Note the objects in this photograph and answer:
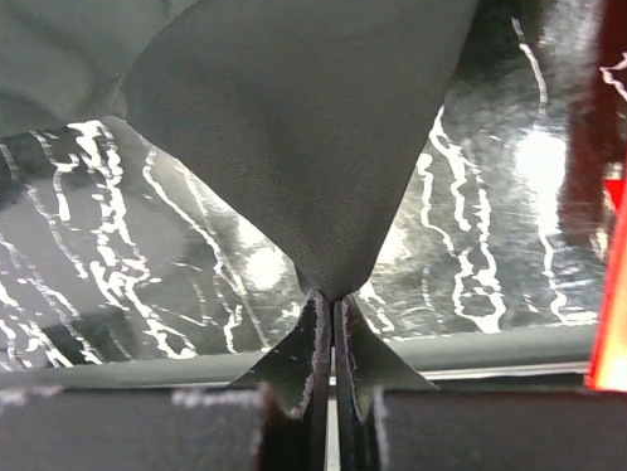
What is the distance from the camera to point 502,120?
0.205 metres

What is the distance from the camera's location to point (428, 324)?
269mm

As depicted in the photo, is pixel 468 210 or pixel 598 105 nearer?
pixel 598 105

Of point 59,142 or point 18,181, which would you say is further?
point 18,181

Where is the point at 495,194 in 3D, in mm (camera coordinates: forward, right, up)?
(221, 83, 19)

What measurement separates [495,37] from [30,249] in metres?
0.322

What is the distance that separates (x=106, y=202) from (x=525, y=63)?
0.241 m

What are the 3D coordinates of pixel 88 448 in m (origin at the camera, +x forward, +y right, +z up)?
(0.032, -0.015, -0.014)

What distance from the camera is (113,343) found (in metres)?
0.370

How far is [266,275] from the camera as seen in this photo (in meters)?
0.290

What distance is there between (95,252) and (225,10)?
189mm

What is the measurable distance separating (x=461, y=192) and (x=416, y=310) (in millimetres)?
74

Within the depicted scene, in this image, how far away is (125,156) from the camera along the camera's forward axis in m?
0.281

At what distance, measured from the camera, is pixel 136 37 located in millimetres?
242

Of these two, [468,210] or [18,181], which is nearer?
[468,210]

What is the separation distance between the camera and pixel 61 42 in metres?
0.258

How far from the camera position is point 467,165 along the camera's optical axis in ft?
0.719

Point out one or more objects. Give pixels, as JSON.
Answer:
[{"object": "black cloth", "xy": [309, 96]}]
